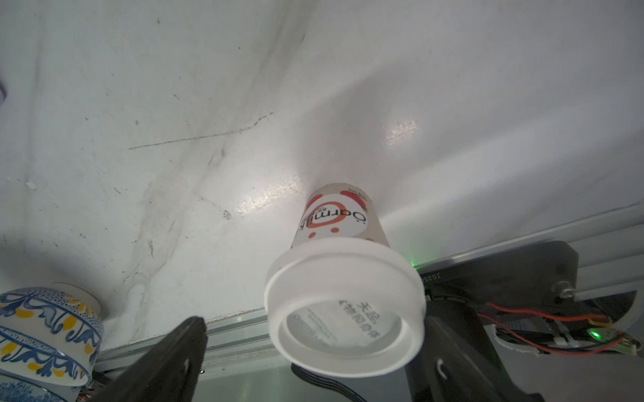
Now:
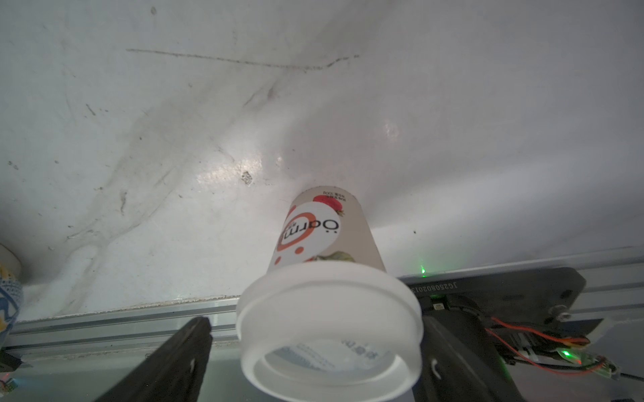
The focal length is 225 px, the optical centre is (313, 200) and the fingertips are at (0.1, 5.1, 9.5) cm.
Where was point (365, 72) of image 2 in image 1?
[282, 121]
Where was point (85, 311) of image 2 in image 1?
[148, 336]
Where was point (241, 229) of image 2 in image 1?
[236, 254]
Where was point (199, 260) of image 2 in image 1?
[214, 284]
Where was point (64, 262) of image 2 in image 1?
[126, 299]
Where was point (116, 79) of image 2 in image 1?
[126, 168]
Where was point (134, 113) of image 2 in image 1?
[142, 186]
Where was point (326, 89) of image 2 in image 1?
[259, 140]
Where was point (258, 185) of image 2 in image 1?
[236, 218]
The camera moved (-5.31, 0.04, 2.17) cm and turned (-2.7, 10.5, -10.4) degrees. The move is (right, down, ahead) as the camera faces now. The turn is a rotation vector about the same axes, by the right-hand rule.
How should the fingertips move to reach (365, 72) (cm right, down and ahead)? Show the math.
In image 1: (282, 121)
Lens distortion: small
With the camera's turn undone = (282, 121) rotated by (2.7, -10.5, 10.4) degrees = (255, 97)
Shift in x = 255 - 365 = -110 px
Pixels from centre = 255 - 313 = -58 px
Depth = (focal length × move right - pixels from centre × move ahead) / shift = (225 × (-5.31) - (-58) × 2.17) / (-110) = (-1194.75 - (-125.86)) / (-110) = -1068.89 / (-110) = 9.7 cm
Right of the camera ≈ 2.2 cm
Down from the camera ≈ -5.1 cm
Offset = (right, down, depth) - fingertips = (2.2, -5.1, 9.7) - (0.1, 5.1, 9.5) = (2.1, -10.2, 0.2) cm
Is that point where the fingertips would close? no
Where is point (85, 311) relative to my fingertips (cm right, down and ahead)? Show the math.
In image 1: (148, 336)
Lens distortion: small, but non-square pixels can throw off triangulation
Estimated depth ≈ 21.7 cm
Right of the camera ≈ -22.0 cm
Down from the camera ≈ 10.0 cm
Offset = (right, down, depth) - fingertips = (-22.0, 10.0, 21.7) - (0.1, 5.1, 9.5) = (-22.1, 4.9, 12.2) cm
Is that point where the fingertips would close? no
